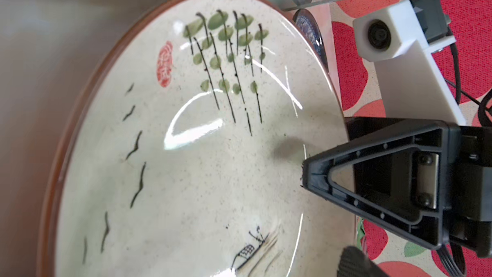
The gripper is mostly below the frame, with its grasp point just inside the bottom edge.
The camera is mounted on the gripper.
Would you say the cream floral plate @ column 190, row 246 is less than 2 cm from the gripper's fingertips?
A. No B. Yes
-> A
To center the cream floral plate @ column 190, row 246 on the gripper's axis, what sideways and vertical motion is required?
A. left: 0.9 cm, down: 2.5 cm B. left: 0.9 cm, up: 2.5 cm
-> A
